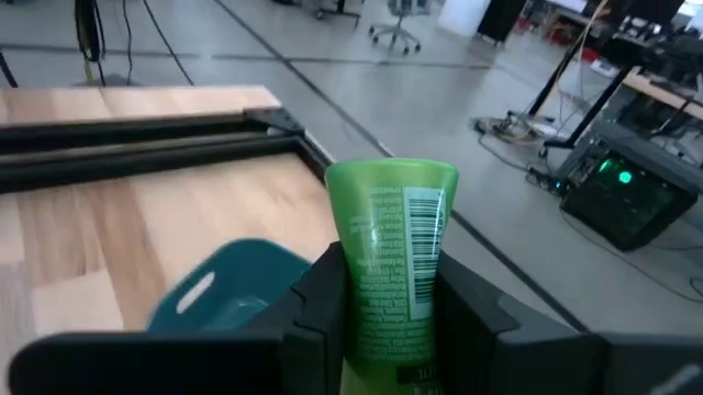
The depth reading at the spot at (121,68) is two hundred thirty-nine centimetres.
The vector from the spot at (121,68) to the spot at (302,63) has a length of one hundred forty-three centimetres.
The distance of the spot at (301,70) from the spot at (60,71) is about one hundred sixty-six centimetres.
